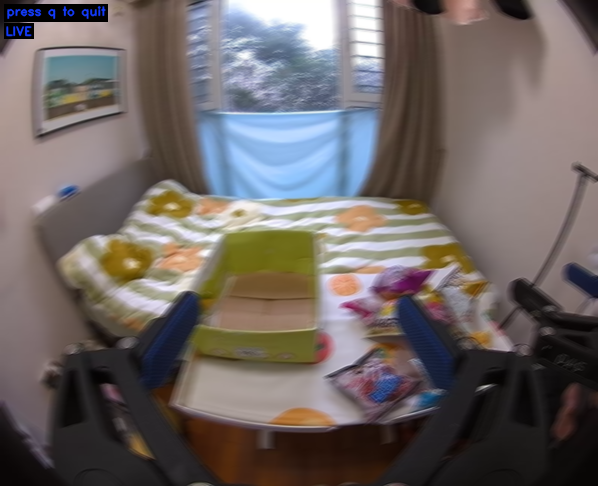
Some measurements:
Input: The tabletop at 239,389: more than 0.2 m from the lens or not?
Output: Yep
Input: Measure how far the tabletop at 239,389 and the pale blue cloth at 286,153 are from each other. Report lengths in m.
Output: 1.574 m
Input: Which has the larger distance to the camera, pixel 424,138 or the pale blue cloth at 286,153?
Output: The pale blue cloth at 286,153
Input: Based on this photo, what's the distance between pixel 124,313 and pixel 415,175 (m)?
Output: 1.906 m
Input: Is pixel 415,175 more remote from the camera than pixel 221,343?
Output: Yep
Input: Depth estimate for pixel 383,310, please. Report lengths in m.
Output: 0.437 m
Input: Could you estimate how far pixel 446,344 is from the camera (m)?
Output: 0.069 m
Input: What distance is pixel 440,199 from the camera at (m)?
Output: 1.387 m
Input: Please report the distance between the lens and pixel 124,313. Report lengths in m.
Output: 0.694 m
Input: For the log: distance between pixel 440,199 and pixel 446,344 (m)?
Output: 1.634 m
